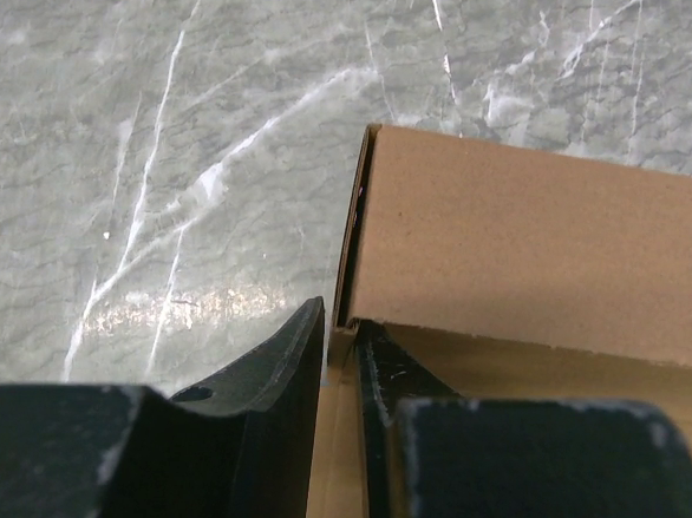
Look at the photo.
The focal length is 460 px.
the spot at [608, 197] observed depth: 0.103 m
the spot at [178, 261] observed depth: 0.190 m
the spot at [201, 237] observed depth: 0.192 m
the spot at [52, 103] observed depth: 0.200 m
the spot at [580, 98] observed depth: 0.218 m
the spot at [18, 330] observed depth: 0.180 m
